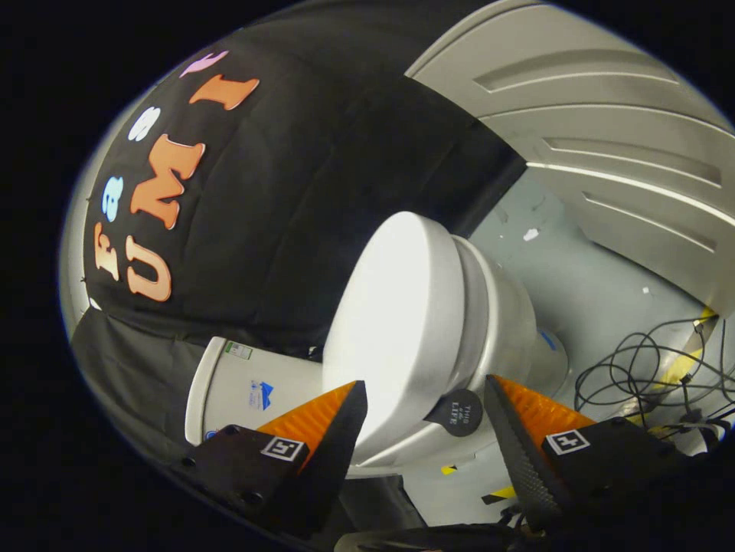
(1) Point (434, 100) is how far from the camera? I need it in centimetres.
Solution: 68.8 cm
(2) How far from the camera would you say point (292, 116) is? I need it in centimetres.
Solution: 68.7 cm
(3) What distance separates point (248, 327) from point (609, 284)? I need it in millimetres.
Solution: 1446 mm
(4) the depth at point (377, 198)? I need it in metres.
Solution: 0.916 m
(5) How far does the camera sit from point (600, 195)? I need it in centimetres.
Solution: 20.8 cm
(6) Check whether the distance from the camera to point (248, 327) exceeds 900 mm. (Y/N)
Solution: Y
